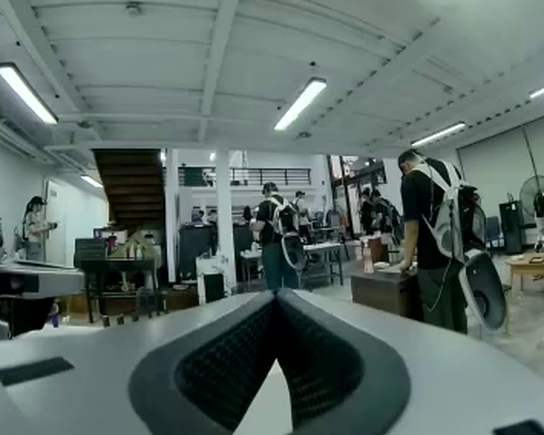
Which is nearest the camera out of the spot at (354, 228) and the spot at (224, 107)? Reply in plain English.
Between the spot at (354, 228) and the spot at (224, 107), the one closer to the camera is the spot at (224, 107).
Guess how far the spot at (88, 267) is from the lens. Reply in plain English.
From the look of it, the spot at (88, 267) is 287 cm from the camera.
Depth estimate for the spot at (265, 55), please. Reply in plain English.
In this image, the depth of the spot at (265, 55) is roughly 195 cm.
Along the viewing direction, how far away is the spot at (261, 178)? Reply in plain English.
The depth of the spot at (261, 178) is 442 cm.
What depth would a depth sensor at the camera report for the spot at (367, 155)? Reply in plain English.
Measured from the camera, the spot at (367, 155) is 440 cm away.
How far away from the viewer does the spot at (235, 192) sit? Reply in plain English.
From the viewpoint of this photo, the spot at (235, 192) is 434 cm away.
